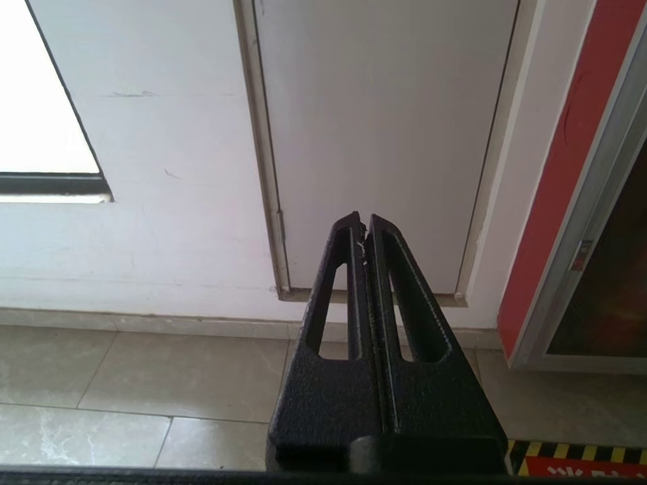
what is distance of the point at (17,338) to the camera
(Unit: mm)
1514

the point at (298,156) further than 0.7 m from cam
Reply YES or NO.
YES.

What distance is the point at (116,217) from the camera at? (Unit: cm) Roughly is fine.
120

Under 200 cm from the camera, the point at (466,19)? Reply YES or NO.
YES.

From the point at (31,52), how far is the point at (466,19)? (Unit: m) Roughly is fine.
0.96

